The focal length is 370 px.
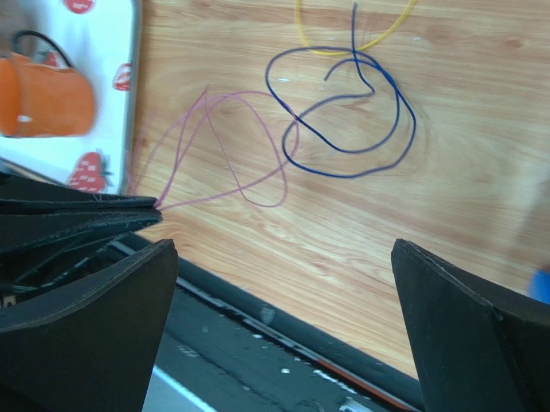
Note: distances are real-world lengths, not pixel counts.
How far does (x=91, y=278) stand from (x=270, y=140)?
0.849 feet

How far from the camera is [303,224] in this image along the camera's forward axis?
0.338 meters

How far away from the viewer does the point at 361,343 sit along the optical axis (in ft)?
1.053

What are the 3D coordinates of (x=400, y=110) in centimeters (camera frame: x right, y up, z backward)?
(9.7, 7.4, -27.9)

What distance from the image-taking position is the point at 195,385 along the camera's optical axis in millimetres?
435

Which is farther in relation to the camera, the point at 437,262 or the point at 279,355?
the point at 279,355

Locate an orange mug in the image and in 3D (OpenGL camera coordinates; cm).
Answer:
[39, 96], at (-26.0, 12.2, -41.2)

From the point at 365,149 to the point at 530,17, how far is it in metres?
0.136

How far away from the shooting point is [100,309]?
0.090m

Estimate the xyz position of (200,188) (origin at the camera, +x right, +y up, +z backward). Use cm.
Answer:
(-7.9, 1.9, -39.9)

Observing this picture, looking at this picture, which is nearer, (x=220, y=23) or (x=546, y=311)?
(x=546, y=311)

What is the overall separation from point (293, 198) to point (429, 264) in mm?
234

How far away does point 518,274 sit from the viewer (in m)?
0.250

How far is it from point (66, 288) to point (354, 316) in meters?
0.268

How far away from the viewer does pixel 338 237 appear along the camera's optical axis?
320 millimetres

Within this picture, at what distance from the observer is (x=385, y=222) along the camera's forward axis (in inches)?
11.67

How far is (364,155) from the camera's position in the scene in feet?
0.981
